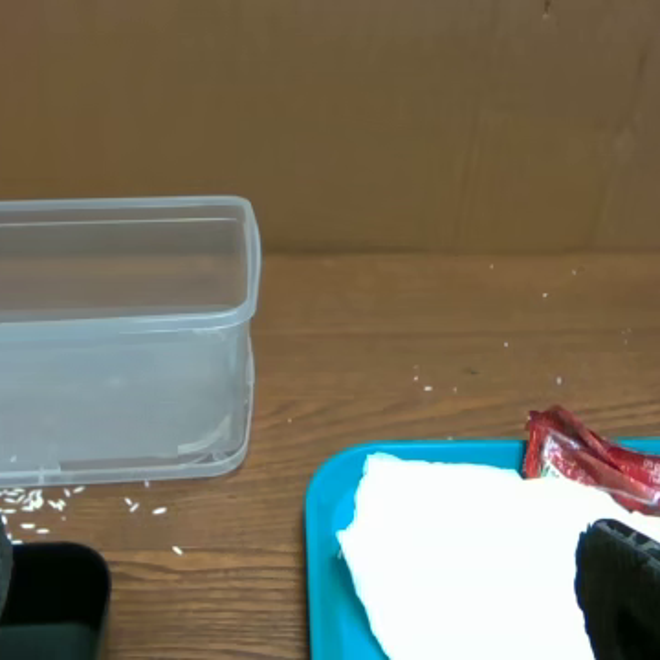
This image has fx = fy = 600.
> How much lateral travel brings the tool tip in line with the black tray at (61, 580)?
9.9 cm to the left
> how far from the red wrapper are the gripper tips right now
26.7 cm
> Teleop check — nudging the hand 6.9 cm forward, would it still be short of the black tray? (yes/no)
yes
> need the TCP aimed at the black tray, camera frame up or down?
down
